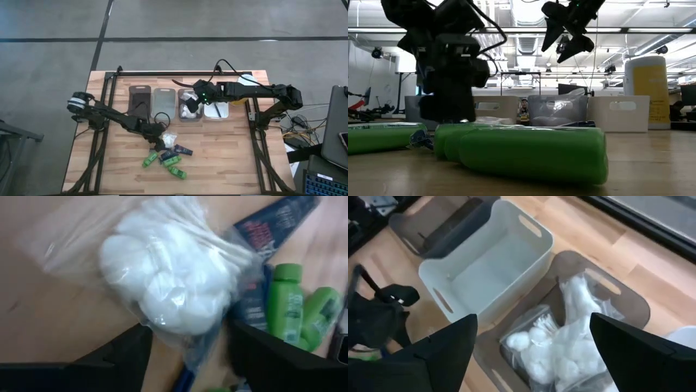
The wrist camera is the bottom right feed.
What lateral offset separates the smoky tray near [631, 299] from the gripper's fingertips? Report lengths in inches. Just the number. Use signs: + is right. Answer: 4.9
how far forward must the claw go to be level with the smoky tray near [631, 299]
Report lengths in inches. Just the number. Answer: 4.2
